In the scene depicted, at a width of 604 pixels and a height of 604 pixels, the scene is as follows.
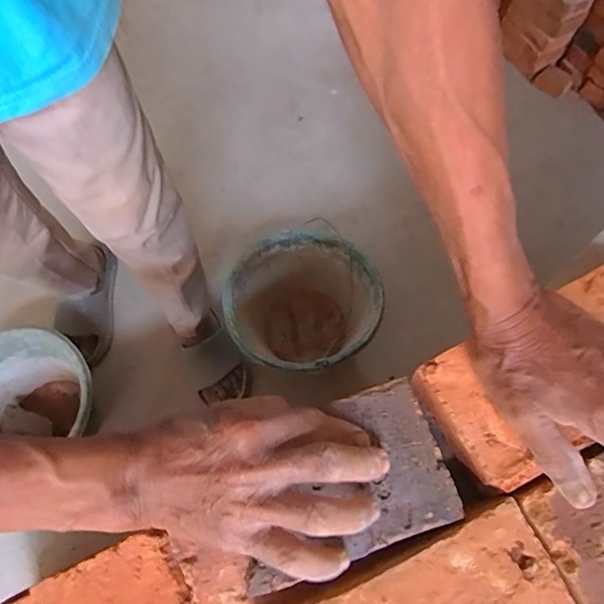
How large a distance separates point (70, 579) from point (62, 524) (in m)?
0.102

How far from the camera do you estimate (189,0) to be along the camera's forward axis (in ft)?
4.469

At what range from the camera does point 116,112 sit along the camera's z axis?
48.4 cm

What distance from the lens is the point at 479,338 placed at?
12.25 inches

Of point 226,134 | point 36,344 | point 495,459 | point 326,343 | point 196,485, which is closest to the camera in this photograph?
point 196,485

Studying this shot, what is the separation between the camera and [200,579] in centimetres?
34.5

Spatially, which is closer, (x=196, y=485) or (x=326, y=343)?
(x=196, y=485)

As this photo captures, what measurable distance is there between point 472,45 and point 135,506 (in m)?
0.308

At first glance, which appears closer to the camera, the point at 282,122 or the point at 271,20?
the point at 282,122

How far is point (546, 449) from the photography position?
0.292 metres

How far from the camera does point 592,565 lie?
0.288m

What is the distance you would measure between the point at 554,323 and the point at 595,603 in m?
0.166

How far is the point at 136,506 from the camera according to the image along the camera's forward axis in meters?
0.288

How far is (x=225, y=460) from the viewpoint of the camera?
0.877 ft

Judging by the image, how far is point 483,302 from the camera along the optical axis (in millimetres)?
294

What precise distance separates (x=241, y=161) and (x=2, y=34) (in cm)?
82.8

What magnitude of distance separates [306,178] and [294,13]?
0.555 m

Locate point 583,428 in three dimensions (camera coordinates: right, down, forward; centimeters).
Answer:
(16.9, 7.6, 28.6)

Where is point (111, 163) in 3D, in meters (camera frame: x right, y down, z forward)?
(-0.207, -0.150, 0.518)

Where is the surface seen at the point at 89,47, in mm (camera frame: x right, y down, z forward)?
(-180, -216, 404)

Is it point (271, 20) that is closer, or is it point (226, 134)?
point (226, 134)

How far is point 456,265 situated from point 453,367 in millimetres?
77

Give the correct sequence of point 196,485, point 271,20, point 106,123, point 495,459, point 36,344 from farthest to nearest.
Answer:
point 271,20
point 36,344
point 106,123
point 495,459
point 196,485
